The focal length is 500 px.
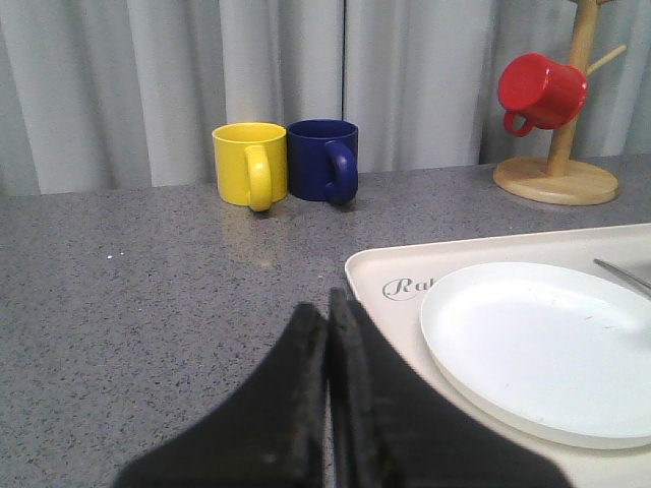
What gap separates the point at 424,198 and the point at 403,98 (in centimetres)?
15.4

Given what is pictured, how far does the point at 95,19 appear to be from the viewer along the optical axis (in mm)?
598

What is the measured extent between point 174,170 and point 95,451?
0.426 metres

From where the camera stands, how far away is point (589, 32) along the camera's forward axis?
56.7 cm

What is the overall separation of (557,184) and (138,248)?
1.643 feet

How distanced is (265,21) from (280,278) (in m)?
0.334

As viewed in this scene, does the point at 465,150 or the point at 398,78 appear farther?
the point at 465,150

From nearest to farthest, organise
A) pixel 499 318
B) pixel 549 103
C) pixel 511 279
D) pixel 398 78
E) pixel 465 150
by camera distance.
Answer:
pixel 499 318 < pixel 511 279 < pixel 549 103 < pixel 398 78 < pixel 465 150

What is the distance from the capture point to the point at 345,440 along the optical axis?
90 millimetres

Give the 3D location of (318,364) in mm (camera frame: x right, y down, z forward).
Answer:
(-1, 27, 94)

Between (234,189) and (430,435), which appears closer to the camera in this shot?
(430,435)

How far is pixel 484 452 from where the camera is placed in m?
0.061

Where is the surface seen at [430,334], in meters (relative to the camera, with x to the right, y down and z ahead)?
(0.076, 0.083, 0.365)

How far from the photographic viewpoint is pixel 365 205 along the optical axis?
0.604 metres

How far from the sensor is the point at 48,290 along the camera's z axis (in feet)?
1.448

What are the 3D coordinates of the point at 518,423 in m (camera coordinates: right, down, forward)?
(0.112, 0.118, 0.293)

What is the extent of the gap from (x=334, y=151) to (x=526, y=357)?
1.002ft

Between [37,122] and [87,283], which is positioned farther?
[37,122]

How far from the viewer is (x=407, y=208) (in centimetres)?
59.4

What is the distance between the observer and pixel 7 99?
605 millimetres

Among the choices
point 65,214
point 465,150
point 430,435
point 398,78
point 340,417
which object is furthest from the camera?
point 465,150

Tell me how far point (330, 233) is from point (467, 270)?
6.44 inches

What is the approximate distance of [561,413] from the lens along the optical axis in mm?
311
